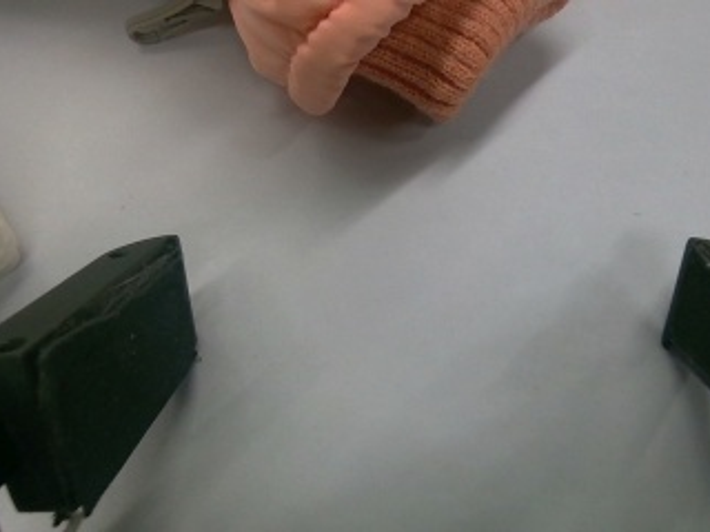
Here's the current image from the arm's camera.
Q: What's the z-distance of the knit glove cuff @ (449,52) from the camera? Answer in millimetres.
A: 94mm
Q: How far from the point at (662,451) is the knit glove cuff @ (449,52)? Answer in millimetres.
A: 87mm
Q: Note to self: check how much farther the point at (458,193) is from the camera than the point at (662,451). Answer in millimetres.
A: 23mm
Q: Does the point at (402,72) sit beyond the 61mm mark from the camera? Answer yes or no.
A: yes
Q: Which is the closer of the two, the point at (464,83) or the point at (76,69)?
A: the point at (464,83)
